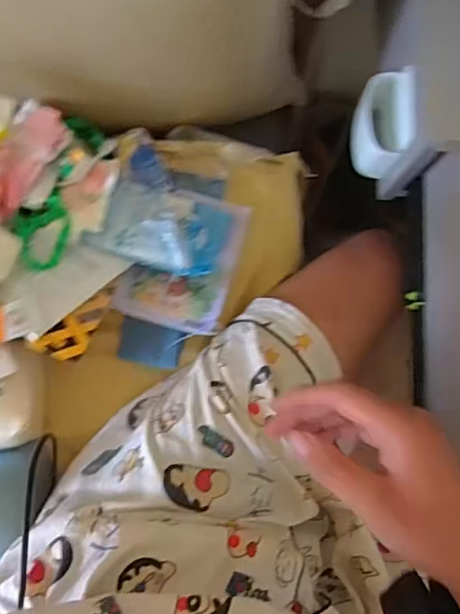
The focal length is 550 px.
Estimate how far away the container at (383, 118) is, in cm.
59.0
